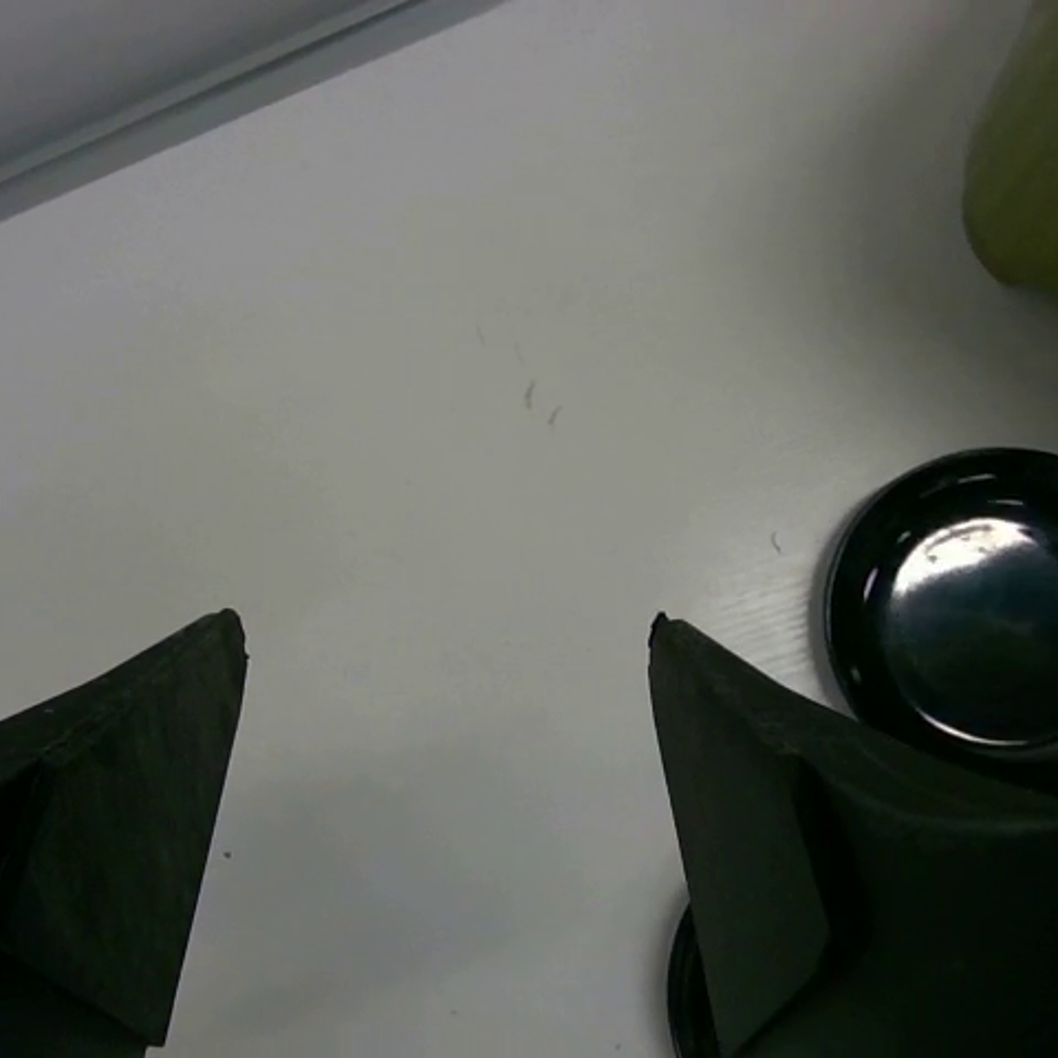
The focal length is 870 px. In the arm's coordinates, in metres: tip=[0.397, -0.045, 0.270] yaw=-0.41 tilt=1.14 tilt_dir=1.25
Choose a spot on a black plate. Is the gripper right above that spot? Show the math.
Black plate: pixel (1001, 618)
Spot straight below the gripper: (568, 712)
Gap right in the picture ≈ 0.187 m
Gap up in the picture ≈ 0.036 m
Picture right, in the arm's axes = (cos(yaw), sin(yaw)) = (cos(-0.41), sin(-0.41)) = (0.917, -0.399)
Picture up, in the arm's axes = (-sin(yaw), cos(yaw)) = (0.399, 0.917)
Move = gap right × picture right + gap up × picture up = 0.187 × (0.917, -0.399) + 0.036 × (0.399, 0.917) = (0.186, -0.042) m
Target = tip + move = (0.397, -0.045) + (0.186, -0.042) = (0.583, -0.087) m
Distance to move = √(0.186² + (-0.042)²) = 0.191 m
Lined up (within 0.02 m)? 0.191 ≥ 0.02, so no
